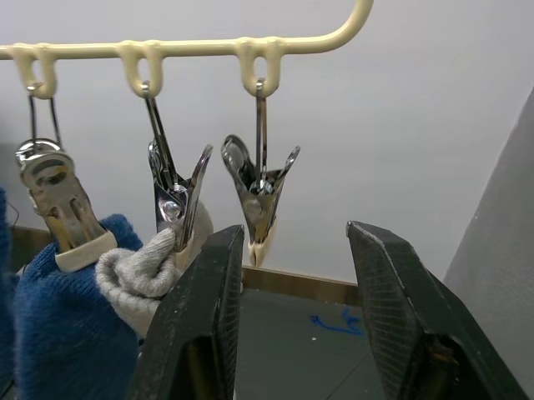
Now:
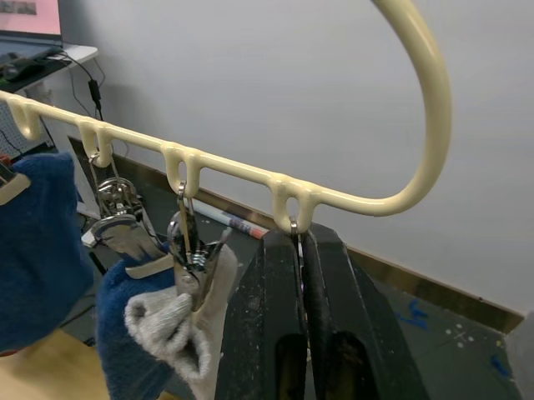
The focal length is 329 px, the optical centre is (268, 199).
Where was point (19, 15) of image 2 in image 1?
out of view
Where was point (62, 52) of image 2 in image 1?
out of view
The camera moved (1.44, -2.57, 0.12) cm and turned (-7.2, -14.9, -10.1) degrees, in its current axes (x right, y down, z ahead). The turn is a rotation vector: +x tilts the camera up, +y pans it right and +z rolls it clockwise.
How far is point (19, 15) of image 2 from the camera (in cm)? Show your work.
Match in image 1: out of view, so can't triangulate
Depth by eye ≈ 104.9 cm
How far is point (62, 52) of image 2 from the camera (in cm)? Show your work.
Match in image 1: out of view, so can't triangulate
Depth by eye ≈ 98.6 cm
